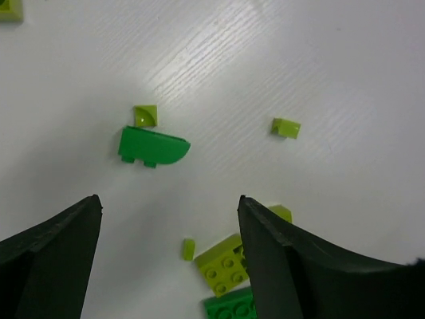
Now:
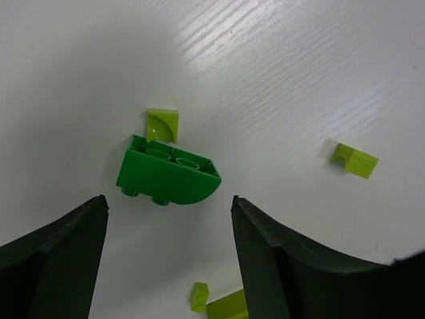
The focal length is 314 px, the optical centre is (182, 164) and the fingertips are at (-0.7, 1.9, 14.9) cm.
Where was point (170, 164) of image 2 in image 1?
[155, 136]
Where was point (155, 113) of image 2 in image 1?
[140, 106]
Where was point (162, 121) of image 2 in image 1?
[145, 111]
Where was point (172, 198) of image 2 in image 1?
[159, 160]
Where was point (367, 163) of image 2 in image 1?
[293, 127]
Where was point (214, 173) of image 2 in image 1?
[185, 141]
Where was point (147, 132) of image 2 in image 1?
[136, 121]
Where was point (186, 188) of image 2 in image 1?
[168, 152]
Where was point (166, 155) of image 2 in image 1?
[151, 133]
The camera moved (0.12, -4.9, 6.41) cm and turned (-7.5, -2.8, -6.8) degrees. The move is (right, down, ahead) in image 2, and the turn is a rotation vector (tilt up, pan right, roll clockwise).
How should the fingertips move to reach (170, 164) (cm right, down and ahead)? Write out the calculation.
Match in image 1: (155, 136)
Lens distortion: small
Without the rotation = (155, 136) rotated by (7.5, 2.8, 6.8) degrees = (176, 92)
Parallax in y = 92 - 164 = -72 px
Pixels from centre = 92 - 164 = -72 px
Depth = (focal length * move down - pixels from centre * move ahead) / parallax = (314 * (-4.9) - (-72) * 6.41) / (-72) = (-1538.6 - (-461.52)) / (-72) = -1077.08 / (-72) = 15.0 cm
Right of the camera = (x - centre x) * depth / focal length = (170 - 182) * 15.0 / 314 = -0.6 cm
Down from the camera = (y - centre y) * depth / focal length = (164 - 164) * 15.0 / 314 = 0.0 cm
From the fingertips = (right, down, depth) - fingertips = (-0.6, 0.0, 15.0) - (-0.7, 1.9, 14.9) = (0.1, -1.9, 0.1) cm
Would the fingertips close on that exact spot? maybe
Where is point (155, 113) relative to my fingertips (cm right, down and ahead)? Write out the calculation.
Match in image 1: (140, 106)
Lens distortion: small
Without the rotation = (140, 106) rotated by (7.5, 2.8, 6.8) degrees = (164, 59)
Parallax in y = 59 - 113 = -54 px
Pixels from centre = 59 - 164 = -105 px
Depth = (focal length * move down - pixels from centre * move ahead) / parallax = (314 * (-4.9) - (-105) * 6.41) / (-54) = (-1538.6 - (-673.05)) / (-54) = -865.55 / (-54) = 16.0 cm
Right of the camera = (x - centre x) * depth / focal length = (155 - 182) * 16.0 / 314 = -1.4 cm
Down from the camera = (y - centre y) * depth / focal length = (113 - 164) * 16.0 / 314 = -2.6 cm
From the fingertips = (right, down, depth) - fingertips = (-1.4, -2.6, 16.0) - (-0.7, 1.9, 14.9) = (-0.7, -4.5, 1.1) cm
Would the fingertips close on that exact spot? no
